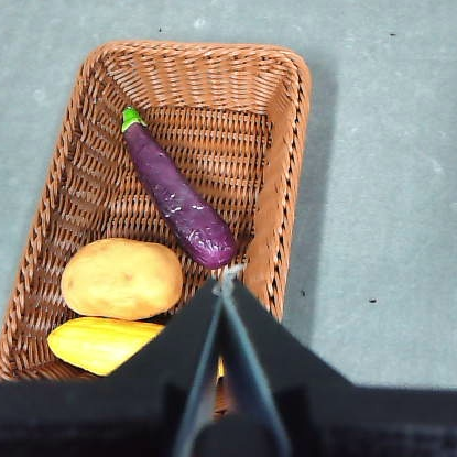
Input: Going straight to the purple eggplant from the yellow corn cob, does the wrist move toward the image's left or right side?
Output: right
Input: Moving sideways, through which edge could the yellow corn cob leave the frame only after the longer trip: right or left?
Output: right
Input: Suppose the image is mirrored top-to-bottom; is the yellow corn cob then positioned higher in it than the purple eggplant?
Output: yes
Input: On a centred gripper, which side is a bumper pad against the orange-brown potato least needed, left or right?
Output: right
